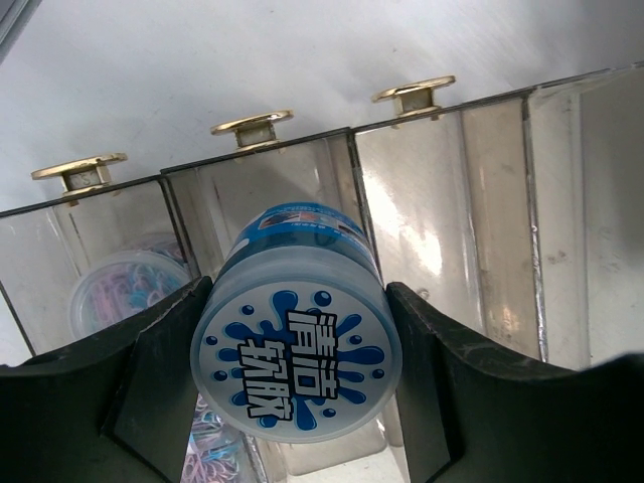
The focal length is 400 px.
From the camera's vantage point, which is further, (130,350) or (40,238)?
(40,238)

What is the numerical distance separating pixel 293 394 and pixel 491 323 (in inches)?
7.37

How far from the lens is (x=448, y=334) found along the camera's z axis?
9.1 centimetres

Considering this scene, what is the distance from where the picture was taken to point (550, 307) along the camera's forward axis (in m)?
0.269

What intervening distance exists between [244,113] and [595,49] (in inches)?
8.25

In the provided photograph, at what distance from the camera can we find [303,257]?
0.370 feet

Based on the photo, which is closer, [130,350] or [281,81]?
[130,350]

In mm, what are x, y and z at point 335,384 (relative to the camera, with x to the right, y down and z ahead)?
(6, 42, 117)

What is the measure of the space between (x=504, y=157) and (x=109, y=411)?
19.8 centimetres

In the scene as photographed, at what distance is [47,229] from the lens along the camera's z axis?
21.8 centimetres

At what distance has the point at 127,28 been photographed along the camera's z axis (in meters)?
0.200

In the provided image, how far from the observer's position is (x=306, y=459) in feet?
0.904

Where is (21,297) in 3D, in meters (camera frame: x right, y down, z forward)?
(-0.169, 0.030, 0.225)

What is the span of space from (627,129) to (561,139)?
0.043 metres

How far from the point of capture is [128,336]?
90mm

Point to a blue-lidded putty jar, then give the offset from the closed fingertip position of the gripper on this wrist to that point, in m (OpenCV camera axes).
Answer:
(297,352), offset (0.000, 0.014, -0.036)

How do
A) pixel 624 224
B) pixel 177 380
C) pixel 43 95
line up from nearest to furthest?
pixel 177 380 < pixel 43 95 < pixel 624 224

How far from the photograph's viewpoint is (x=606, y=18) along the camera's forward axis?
228 millimetres
